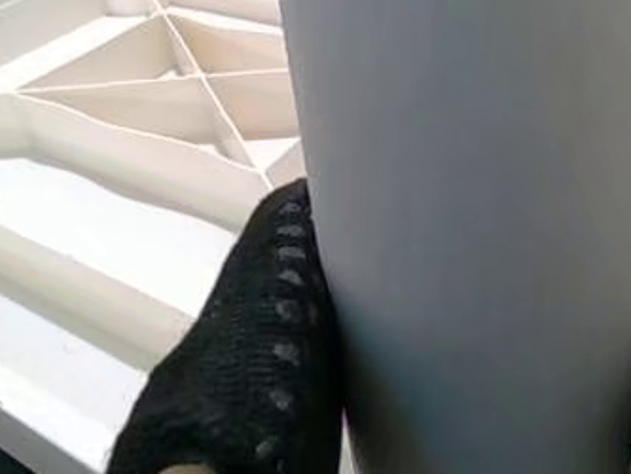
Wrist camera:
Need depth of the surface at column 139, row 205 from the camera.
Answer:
I'd estimate 323 millimeters.
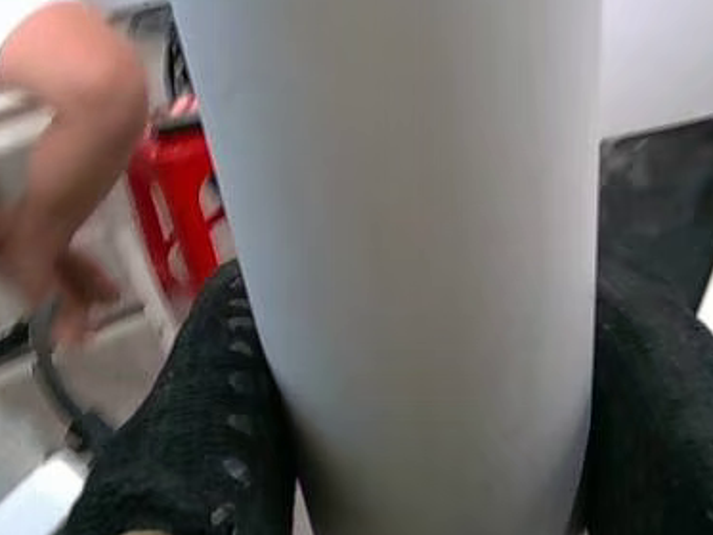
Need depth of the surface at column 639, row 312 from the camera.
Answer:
I'd estimate 71 millimeters.
